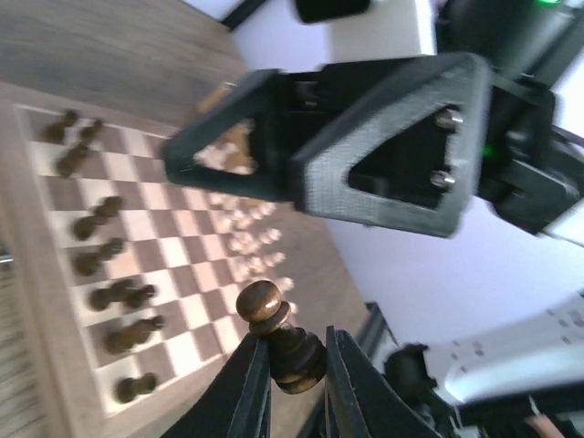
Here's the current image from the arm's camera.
### How far back from the spot at (436, 151) is the spot at (108, 118) along the optical axis, in m? Answer in JSON.
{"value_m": 0.228}

### how far away is the spot at (486, 295) from the camera in this shot
(Unit: m) Answer in JSON.
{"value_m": 0.722}

### In three-dimensional space, how far apart are the spot at (436, 151) and the spot at (486, 295), in m? Answer in JSON.
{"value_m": 0.705}

### If you stretched a string from the spot at (182, 204) straight to the spot at (273, 48), how long would it be, in m? Answer in JSON.
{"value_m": 0.579}

### How far away from the viewer does the spot at (273, 48) sit, in m? Answer in JSON.
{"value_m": 0.822}

### From the camera, how far is the spot at (182, 204), in m? Answer in JSON.
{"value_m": 0.392}

### What's the range from the camera to the spot at (63, 186), in m? Answer in JSON.
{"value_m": 0.286}

### What's the range from the camera to the spot at (259, 157), in m? Answer in JSON.
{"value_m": 0.173}

